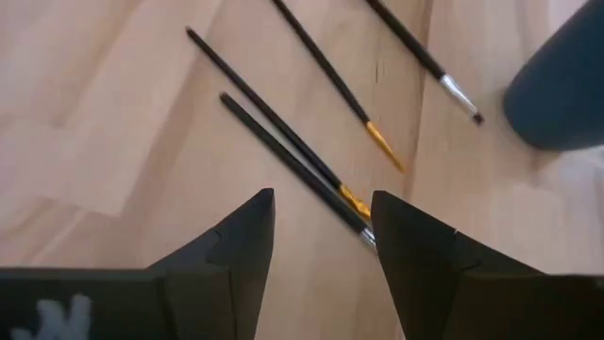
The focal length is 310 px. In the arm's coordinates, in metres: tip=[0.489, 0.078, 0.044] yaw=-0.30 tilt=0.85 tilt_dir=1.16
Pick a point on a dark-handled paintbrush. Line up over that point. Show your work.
Dark-handled paintbrush: pixel (346, 213)
Where the gripper would land: (309, 252)
Gap right in the image ≈ 0.018 m
Gap up in the image ≈ 0.019 m
Image right, in the arm's axes = (cos(yaw), sin(yaw)) = (cos(-0.30), sin(-0.30)) = (0.955, -0.296)
Image up, in the arm's axes = (-sin(yaw), cos(yaw)) = (0.296, 0.955)
Move = gap right · image right + gap up · image up = 0.018 · (0.955, -0.296) + 0.019 · (0.296, 0.955) = (0.023, 0.013) m
Goal = tip + move = (0.489, 0.078) + (0.023, 0.013) = (0.512, 0.091) m
Length of the move = √(0.023² + 0.013²) = 0.026 m
Lined up before moving (within 0.02 m)? 0.026 ≥ 0.02, so no
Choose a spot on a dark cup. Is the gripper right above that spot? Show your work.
Dark cup: pixel (554, 94)
Where the gripper would land: (309, 252)
Gap right in the image ≈ 0.129 m
Gap up in the image ≈ 0.080 m
Image right, in the arm's axes = (cos(yaw), sin(yaw)) = (cos(-0.30), sin(-0.30)) = (0.955, -0.296)
Image up, in the arm's axes = (-sin(yaw), cos(yaw)) = (0.296, 0.955)
Move = gap right · image right + gap up · image up = 0.129 · (0.955, -0.296) + 0.080 · (0.296, 0.955) = (0.147, 0.038) m
Goal = tip + move = (0.489, 0.078) + (0.147, 0.038) = (0.636, 0.116) m
Length of the move = √(0.147² + 0.038²) = 0.152 m
Lined up (within 0.02 m)? 0.152 ≥ 0.02, so no
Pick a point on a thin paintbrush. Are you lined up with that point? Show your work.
Thin paintbrush: pixel (324, 62)
Where the gripper would land: (309, 252)
Gap right in the image ≈ 0.007 m
Gap up in the image ≈ 0.111 m
Image right, in the arm's axes = (cos(yaw), sin(yaw)) = (cos(-0.30), sin(-0.30)) = (0.955, -0.296)
Image up, in the arm's axes = (-sin(yaw), cos(yaw)) = (0.296, 0.955)
Move = gap right · image right + gap up · image up = 0.007 · (0.955, -0.296) + 0.111 · (0.296, 0.955) = (0.040, 0.104) m
Goal = tip + move = (0.489, 0.078) + (0.040, 0.104) = (0.529, 0.182) m
Length of the move = √(0.040² + 0.104²) = 0.111 m
Lined up (within 0.02 m)? 0.111 ≥ 0.02, so no
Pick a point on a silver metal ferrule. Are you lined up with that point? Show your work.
Silver metal ferrule: pixel (447, 81)
Where the gripper would land: (309, 252)
Gap right in the image ≈ 0.089 m
Gap up in the image ≈ 0.108 m
Image right, in the arm's axes = (cos(yaw), sin(yaw)) = (cos(-0.30), sin(-0.30)) = (0.955, -0.296)
Image up, in the arm's axes = (-sin(yaw), cos(yaw)) = (0.296, 0.955)
Move = gap right · image right + gap up · image up = 0.089 · (0.955, -0.296) + 0.108 · (0.296, 0.955) = (0.117, 0.077) m
Goal = tip + move = (0.489, 0.078) + (0.117, 0.077) = (0.606, 0.155) m
Length of the move = √(0.117² + 0.077²) = 0.140 m
Lined up (within 0.02 m)? 0.140 ≥ 0.02, so no
